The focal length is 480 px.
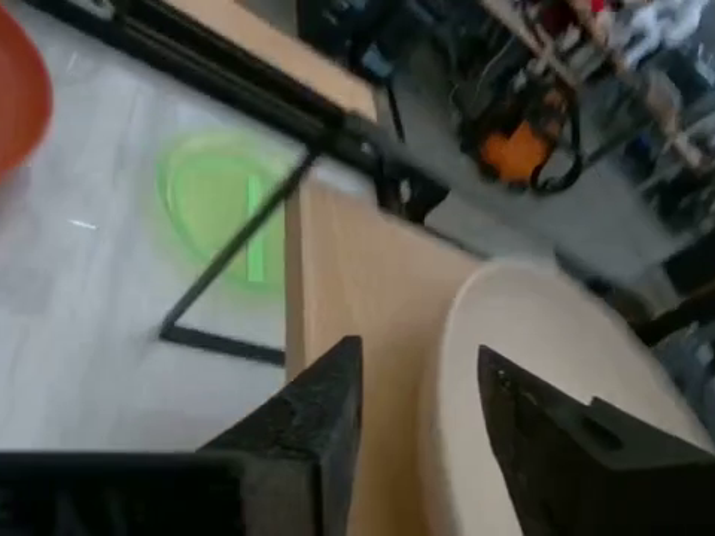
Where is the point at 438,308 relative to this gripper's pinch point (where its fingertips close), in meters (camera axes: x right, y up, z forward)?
(0.021, 0.002, 0.089)

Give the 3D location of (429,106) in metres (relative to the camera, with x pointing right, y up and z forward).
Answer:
(0.427, 0.954, 2.837)

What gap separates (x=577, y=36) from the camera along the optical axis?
10.336 feet

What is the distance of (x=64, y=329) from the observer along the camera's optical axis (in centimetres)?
24.2

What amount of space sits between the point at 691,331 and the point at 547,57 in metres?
1.707

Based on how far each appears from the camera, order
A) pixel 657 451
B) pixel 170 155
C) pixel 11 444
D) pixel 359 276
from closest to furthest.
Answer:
1. pixel 657 451
2. pixel 359 276
3. pixel 11 444
4. pixel 170 155

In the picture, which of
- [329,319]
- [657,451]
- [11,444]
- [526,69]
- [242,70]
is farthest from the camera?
[526,69]

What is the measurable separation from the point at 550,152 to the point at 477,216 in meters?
0.784

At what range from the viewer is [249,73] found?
0.433m

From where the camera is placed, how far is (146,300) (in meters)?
0.277

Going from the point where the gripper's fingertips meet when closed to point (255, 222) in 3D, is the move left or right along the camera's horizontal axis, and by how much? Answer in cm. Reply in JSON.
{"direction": "left", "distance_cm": 6.1}

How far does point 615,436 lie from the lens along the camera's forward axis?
0.199 feet

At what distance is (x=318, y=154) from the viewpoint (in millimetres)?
202

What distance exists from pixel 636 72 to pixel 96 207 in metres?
3.254

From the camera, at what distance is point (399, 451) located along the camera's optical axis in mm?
146

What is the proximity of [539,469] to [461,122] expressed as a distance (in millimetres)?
3153

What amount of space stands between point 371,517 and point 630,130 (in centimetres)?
360.2

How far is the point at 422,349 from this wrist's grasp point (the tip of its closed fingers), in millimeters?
70

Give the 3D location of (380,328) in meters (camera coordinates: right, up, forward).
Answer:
(0.008, -0.021, 0.170)

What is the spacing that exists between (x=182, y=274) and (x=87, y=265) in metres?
0.053

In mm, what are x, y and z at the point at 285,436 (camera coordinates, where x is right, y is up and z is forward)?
(-9, -22, 62)

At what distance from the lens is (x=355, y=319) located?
16.4 centimetres

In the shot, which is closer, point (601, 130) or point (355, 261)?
point (355, 261)

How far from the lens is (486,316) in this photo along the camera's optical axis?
18.9 cm

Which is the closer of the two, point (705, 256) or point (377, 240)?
point (377, 240)

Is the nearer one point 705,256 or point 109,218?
point 109,218

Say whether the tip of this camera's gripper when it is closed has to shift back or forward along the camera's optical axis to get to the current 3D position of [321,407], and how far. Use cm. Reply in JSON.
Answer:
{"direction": "back", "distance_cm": 3.8}
